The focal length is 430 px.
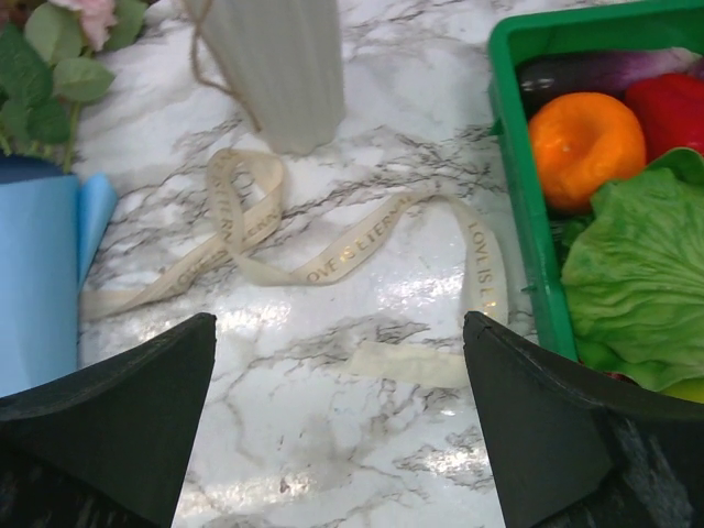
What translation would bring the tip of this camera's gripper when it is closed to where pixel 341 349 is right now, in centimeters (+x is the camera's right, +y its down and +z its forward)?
(-0.4, 4.2, 17.2)

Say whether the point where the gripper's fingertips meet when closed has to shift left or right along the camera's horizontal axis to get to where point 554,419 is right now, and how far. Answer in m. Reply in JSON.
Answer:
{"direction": "right", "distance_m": 0.044}

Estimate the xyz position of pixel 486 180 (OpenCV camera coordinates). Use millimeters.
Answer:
(105, -68, 342)

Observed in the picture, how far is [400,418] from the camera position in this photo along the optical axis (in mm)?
312

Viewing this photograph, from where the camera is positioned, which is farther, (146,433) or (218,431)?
(218,431)

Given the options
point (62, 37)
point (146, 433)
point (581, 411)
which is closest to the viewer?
point (581, 411)

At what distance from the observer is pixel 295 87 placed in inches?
10.27

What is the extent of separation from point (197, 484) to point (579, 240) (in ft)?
0.986

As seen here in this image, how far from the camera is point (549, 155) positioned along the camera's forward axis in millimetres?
292

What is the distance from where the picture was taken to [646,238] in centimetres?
22.7

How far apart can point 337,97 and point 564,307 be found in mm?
207

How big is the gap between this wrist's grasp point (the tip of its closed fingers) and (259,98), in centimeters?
17.6

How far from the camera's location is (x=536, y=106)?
318 mm

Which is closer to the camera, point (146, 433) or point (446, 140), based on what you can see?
point (146, 433)

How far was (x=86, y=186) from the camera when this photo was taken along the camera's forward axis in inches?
12.64

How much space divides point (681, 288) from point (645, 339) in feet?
0.117

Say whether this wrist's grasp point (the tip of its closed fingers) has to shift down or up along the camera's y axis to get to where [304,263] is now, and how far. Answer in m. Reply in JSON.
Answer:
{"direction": "up", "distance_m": 0.022}

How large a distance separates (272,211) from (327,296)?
0.077 meters

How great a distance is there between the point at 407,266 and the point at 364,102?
0.464ft

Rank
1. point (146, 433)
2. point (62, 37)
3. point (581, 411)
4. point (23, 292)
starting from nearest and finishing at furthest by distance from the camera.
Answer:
point (581, 411), point (146, 433), point (23, 292), point (62, 37)

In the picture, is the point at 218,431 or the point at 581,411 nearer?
the point at 581,411

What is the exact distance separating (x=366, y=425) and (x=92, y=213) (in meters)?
0.257

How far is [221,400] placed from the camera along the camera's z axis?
1.037 ft

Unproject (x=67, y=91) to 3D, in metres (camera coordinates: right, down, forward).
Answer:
(-0.217, -0.132, 0.322)

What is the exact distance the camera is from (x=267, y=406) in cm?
31.5

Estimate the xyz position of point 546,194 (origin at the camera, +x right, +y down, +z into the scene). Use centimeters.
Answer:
(13.0, -4.9, 29.3)

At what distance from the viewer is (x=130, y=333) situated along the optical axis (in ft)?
1.069
